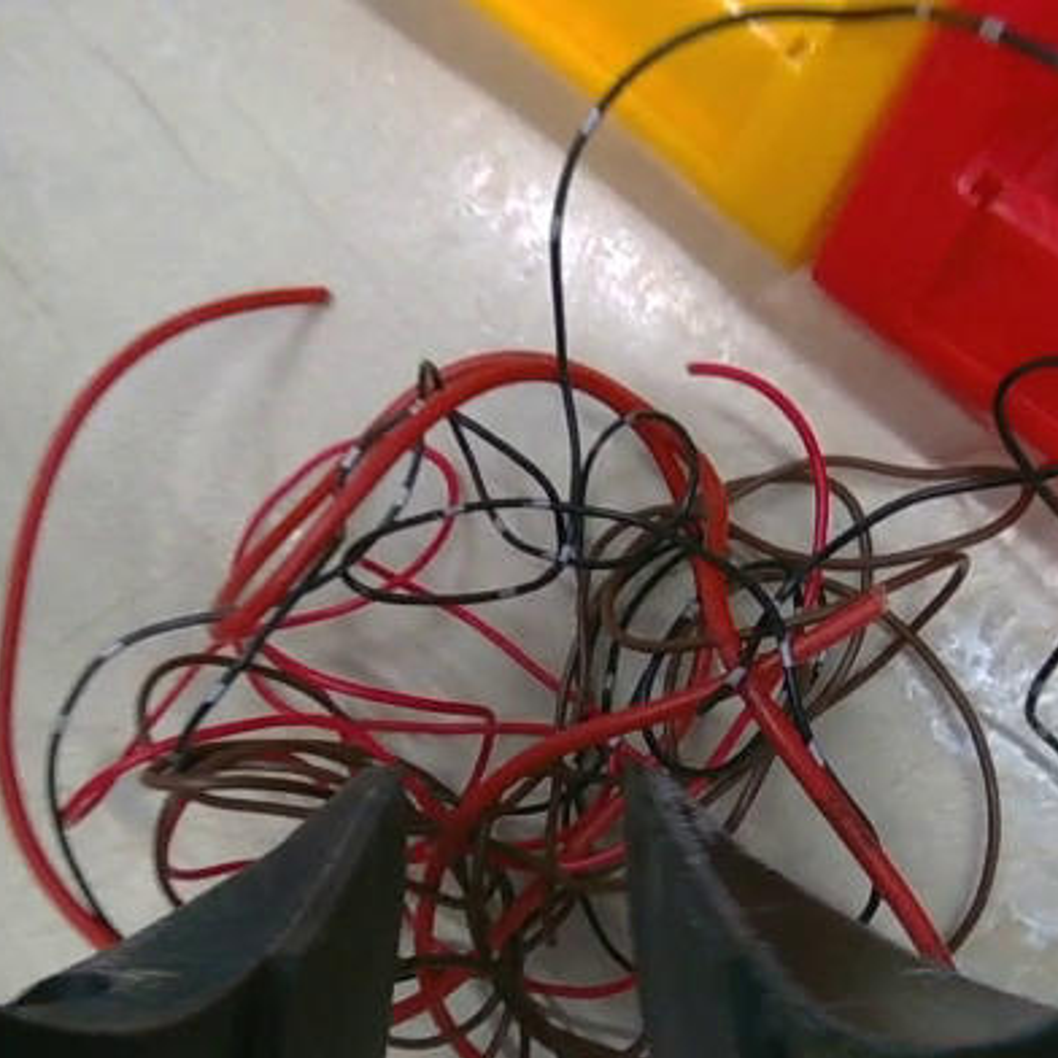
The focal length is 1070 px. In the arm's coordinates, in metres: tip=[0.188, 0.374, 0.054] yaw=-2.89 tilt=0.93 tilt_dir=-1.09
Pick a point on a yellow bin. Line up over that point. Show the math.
Yellow bin: at (762, 109)
Spot straight below the gripper: (567, 775)
Offset right in the picture ≈ 0.035 m
Offset up in the picture ≈ 0.089 m
Picture right, in the arm's axes = (cos(yaw), sin(yaw)) = (cos(-2.89), sin(-2.89)) = (-0.969, -0.249)
Picture up, in the arm's axes = (-sin(yaw), cos(yaw)) = (0.249, -0.969)
Move = offset right × picture right + offset up × picture up = 0.035 × (-0.969, -0.249) + 0.089 × (0.249, -0.969) = (-0.012, -0.095) m
Goal = tip + move = (0.188, 0.374) + (-0.012, -0.095) = (0.176, 0.279) m
Length of the move = √((-0.012)² + (-0.095)²) = 0.096 m
Lined up before moving (within 0.02 m)? 0.096 ≥ 0.02, so no
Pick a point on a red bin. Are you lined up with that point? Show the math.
Red bin: at (1032, 214)
Spot straight below the gripper: (567, 775)
Offset right in the picture ≈ 0.067 m
Offset up in the picture ≈ 0.071 m
Picture right, in the arm's axes = (cos(yaw), sin(yaw)) = (cos(-2.89), sin(-2.89)) = (-0.969, -0.249)
Picture up, in the arm's axes = (-sin(yaw), cos(yaw)) = (0.249, -0.969)
Move = offset right × picture right + offset up × picture up = 0.067 × (-0.969, -0.249) + 0.071 × (0.249, -0.969) = (-0.047, -0.085) m
Goal = tip + move = (0.188, 0.374) + (-0.047, -0.085) = (0.141, 0.289) m
Length of the move = √((-0.047)² + (-0.085)²) = 0.097 m
Lined up (within 0.02 m)? 0.097 ≥ 0.02, so no
